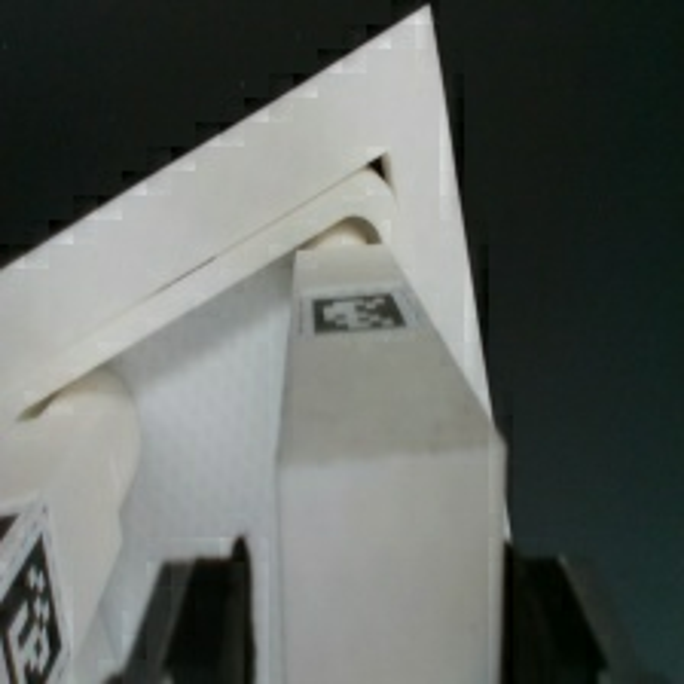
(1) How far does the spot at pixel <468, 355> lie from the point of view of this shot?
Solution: 17.4 cm
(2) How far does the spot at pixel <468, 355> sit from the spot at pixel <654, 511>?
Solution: 11.7 cm
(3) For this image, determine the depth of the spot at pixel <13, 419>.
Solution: 16.8 cm
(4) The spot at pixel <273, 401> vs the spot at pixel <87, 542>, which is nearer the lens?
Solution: The spot at pixel <87, 542>
